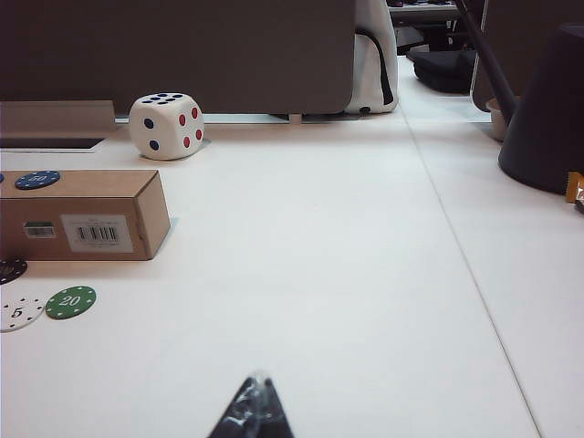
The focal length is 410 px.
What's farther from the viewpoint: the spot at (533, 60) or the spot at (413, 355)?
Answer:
spot at (533, 60)
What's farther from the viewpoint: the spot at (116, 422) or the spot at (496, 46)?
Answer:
spot at (496, 46)
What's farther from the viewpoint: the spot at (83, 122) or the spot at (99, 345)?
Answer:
spot at (83, 122)
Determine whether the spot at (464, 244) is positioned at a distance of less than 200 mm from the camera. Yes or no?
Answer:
no
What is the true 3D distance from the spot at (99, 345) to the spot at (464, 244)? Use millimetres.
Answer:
331
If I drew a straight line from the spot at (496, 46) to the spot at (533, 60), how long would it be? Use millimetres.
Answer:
59
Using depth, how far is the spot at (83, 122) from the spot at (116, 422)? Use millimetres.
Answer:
635
